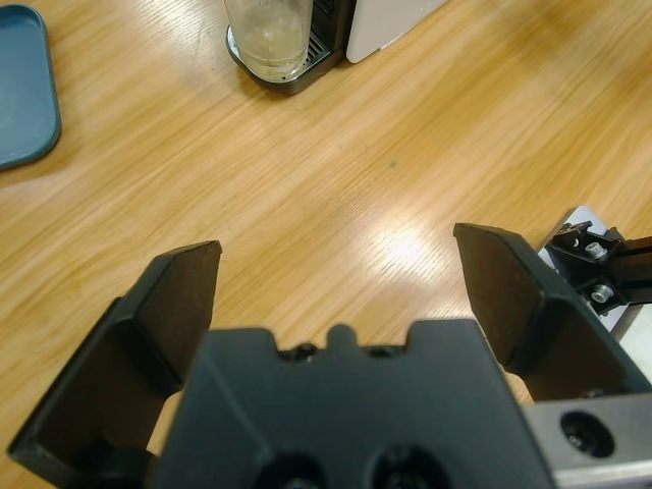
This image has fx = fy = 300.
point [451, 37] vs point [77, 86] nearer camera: point [77, 86]
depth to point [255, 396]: 4.8 cm
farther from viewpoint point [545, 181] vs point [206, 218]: point [545, 181]
